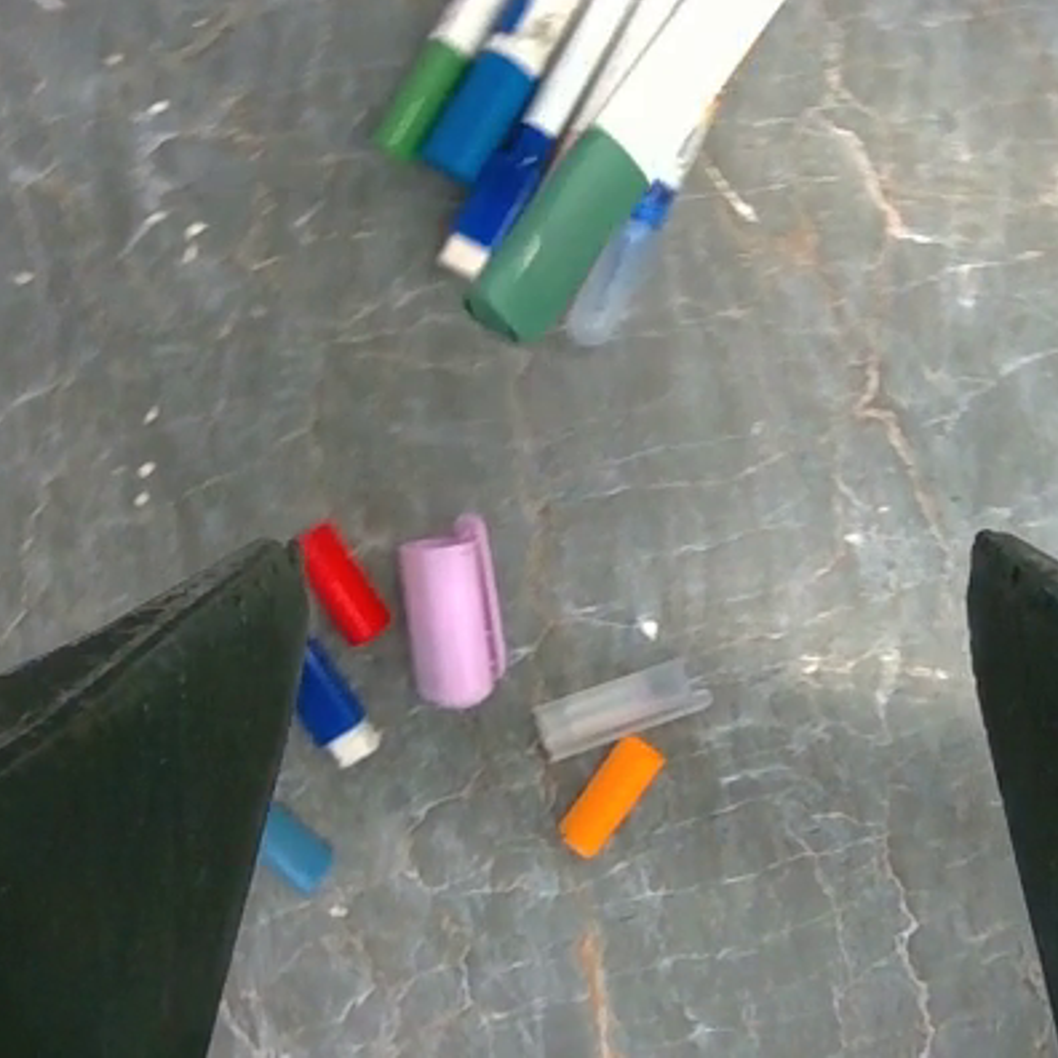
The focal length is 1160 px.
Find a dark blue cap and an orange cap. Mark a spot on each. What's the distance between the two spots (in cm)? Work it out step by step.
Dark blue cap: at (484, 108), depth ~ 27.9 cm
Orange cap: at (634, 762), depth ~ 29.3 cm
Offset across the image ~ 16.6 cm
Depth offset = 29.3 - 27.9 = 1.4 cm
Total distance = sqrt(offset across the image**2 + depth offset**2) = sqrt(16.6**2 + 1.4**2) = 16.7 cm
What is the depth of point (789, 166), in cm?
30.1
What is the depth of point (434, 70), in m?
0.281
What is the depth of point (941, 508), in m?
0.306
